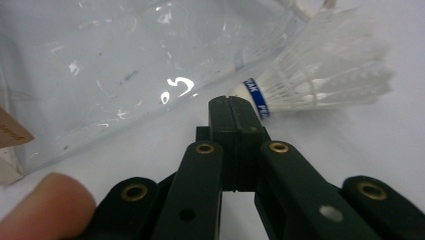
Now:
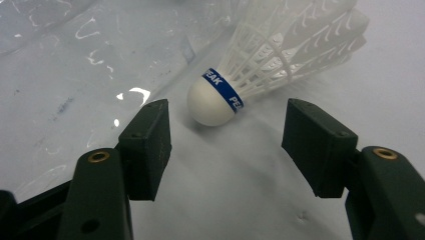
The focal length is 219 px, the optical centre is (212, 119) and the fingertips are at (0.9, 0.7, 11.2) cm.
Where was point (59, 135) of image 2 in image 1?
[120, 97]
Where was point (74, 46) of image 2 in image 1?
[149, 30]
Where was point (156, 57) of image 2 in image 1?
[210, 57]
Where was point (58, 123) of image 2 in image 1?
[122, 87]
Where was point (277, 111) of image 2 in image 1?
[299, 130]
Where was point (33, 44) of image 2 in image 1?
[119, 21]
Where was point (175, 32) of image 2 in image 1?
[233, 41]
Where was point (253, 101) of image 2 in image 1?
[279, 115]
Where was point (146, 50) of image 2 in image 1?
[204, 49]
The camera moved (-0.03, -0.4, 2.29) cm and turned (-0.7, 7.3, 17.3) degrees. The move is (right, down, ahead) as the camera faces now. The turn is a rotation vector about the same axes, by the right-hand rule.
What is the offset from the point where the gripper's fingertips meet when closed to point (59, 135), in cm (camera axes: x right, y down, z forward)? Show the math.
In image 1: (120, 97)
Lens distortion: small
Without the rotation = (120, 97) rotated by (0.7, -7.3, -17.3) degrees = (82, 127)
Parallax in x = 82 − 59 = 23 px
Pixels from centre = 82 − 212 = -130 px
Depth = (focal length × move right − pixels from centre × move ahead) / parallax = (219 × (-0.03) − (-130) × 2.29) / 23 = (-6.57 − (-297.7)) / 23 = 291.13 / 23 = 12.7 cm
Right of the camera = (x − centre x) × depth / focal length = (59 − 212) × 12.7 / 219 = -8.9 cm
Down from the camera = (y − centre y) × depth / focal length = (135 − 119) × 12.7 / 219 = 0.9 cm
From the fingertips = (right, down, depth) − fingertips = (-8.9, 0.9, 12.7) − (0.9, 0.7, 11.2) = (-9.8, 0.2, 1.5) cm
Between the fingers? no
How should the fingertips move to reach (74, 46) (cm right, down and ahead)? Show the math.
In image 1: (149, 30)
Lens distortion: small
Without the rotation = (149, 30) rotated by (0.7, -7.3, -17.3) degrees = (91, 50)
Parallax in x = 91 − 74 = 17 px
Pixels from centre = 91 − 212 = -121 px
Depth = (focal length × move right − pixels from centre × move ahead) / parallax = (219 × (-0.03) − (-121) × 2.29) / 17 = (-6.57 − (-277.09)) / 17 = 270.52 / 17 = 15.9 cm
Right of the camera = (x − centre x) × depth / focal length = (74 − 212) × 15.9 / 219 = -10.0 cm
Down from the camera = (y − centre y) × depth / focal length = (46 − 119) × 15.9 / 219 = -5.3 cm
From the fingertips = (right, down, depth) − fingertips = (-10.0, -5.3, 15.9) − (0.9, 0.7, 11.2) = (-10.9, -6.0, 4.7) cm
Between the fingers? no
